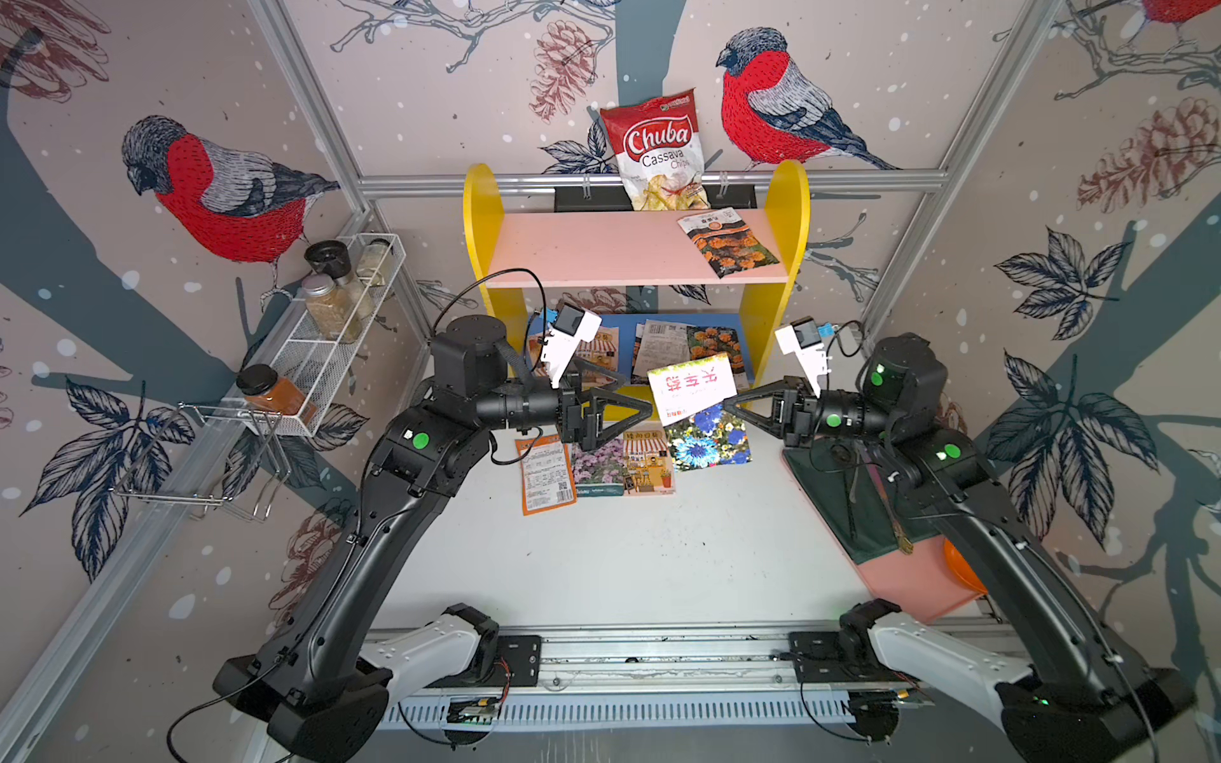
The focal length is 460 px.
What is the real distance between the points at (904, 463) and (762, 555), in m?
0.451
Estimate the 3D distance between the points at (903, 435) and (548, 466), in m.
0.678
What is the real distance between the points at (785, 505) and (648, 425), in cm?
54.5
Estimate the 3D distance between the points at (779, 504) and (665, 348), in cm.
39.1
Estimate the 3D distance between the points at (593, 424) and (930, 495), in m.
0.348
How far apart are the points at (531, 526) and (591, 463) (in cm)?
17.3
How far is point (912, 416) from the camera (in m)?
0.488
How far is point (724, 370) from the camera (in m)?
0.580
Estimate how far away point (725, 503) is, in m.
0.927
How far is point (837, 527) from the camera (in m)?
0.883
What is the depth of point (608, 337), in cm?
102.2
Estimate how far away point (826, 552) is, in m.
0.867
